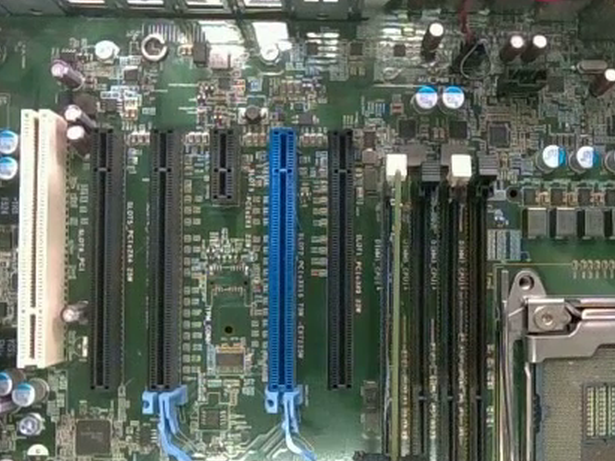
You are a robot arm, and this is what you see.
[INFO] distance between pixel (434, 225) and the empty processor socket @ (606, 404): 0.090 m.
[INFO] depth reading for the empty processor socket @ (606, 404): 0.201 m.
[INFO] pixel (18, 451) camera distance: 0.212 m.
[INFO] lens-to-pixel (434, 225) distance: 0.209 m.
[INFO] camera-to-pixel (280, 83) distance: 0.217 m.
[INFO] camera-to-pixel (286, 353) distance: 0.202 m.
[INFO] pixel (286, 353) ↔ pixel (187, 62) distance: 0.110 m.
